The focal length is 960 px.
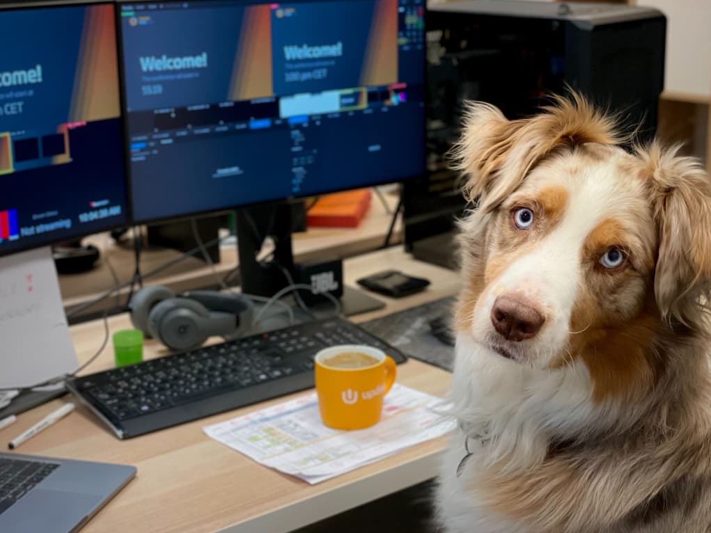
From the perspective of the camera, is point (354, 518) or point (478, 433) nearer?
point (478, 433)

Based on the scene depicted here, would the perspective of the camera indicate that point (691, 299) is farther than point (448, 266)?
No

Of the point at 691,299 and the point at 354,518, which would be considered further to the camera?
the point at 354,518

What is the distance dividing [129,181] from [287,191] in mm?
327

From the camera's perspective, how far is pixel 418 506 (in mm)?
2339

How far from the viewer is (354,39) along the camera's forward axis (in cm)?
190

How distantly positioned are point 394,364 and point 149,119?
62 cm

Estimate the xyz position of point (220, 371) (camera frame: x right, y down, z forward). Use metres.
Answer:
(-0.23, 0.17, 1.62)

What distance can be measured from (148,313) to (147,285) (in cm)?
30

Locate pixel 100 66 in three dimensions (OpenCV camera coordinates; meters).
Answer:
(-0.43, -0.34, 1.64)

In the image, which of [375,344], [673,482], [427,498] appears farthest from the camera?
[427,498]

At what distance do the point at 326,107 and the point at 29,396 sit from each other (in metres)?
0.78

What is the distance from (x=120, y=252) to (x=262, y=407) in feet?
3.02

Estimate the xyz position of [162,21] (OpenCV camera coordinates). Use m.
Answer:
(-0.34, -0.43, 1.68)

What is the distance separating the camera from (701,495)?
1.16 metres

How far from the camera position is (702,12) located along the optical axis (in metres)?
3.69

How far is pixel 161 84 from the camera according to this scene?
1711 mm

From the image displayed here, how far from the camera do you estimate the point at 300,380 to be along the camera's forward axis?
1.61 meters

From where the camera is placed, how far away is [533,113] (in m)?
1.97

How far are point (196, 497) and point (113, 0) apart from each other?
0.86 metres

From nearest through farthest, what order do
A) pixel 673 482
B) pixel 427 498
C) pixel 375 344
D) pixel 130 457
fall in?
1. pixel 673 482
2. pixel 130 457
3. pixel 375 344
4. pixel 427 498

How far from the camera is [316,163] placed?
193cm

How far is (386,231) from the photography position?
2.42 meters
